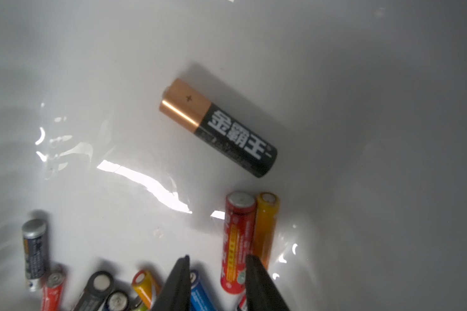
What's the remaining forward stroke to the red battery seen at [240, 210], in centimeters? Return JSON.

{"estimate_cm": 1.0}

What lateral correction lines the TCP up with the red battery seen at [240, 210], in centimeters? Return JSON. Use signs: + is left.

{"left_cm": -1.2}

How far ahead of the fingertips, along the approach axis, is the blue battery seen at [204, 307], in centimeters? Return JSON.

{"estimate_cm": 0.7}

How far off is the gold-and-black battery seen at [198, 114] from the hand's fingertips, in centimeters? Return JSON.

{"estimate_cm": 6.2}

